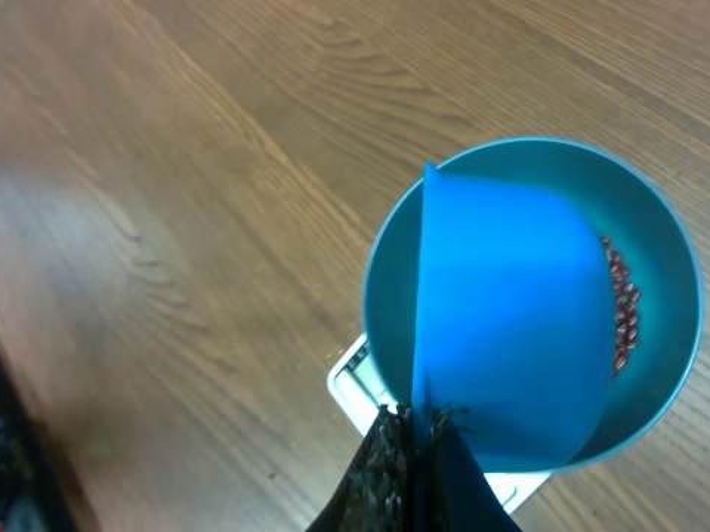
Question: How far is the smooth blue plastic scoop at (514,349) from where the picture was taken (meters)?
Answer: 0.100

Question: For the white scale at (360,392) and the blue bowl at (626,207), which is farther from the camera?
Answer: white scale

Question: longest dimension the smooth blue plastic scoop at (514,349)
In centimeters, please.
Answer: 7.0

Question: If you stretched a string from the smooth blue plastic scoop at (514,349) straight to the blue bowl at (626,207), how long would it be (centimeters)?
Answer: 18.7

